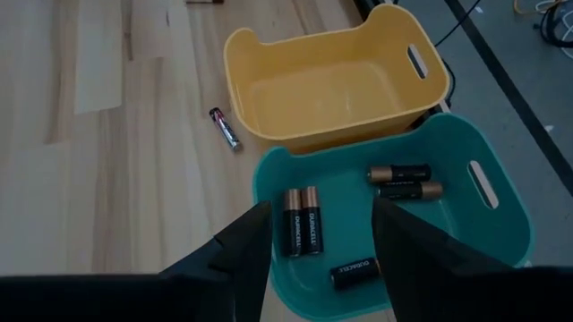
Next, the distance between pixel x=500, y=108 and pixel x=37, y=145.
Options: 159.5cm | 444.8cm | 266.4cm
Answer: 159.5cm
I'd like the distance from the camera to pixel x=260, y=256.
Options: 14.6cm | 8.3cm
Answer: 8.3cm
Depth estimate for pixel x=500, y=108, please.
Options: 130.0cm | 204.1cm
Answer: 130.0cm
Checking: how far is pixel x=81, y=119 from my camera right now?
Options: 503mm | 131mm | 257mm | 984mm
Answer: 257mm
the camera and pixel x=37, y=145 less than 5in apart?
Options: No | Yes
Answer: No
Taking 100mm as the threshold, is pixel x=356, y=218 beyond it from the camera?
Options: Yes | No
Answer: Yes
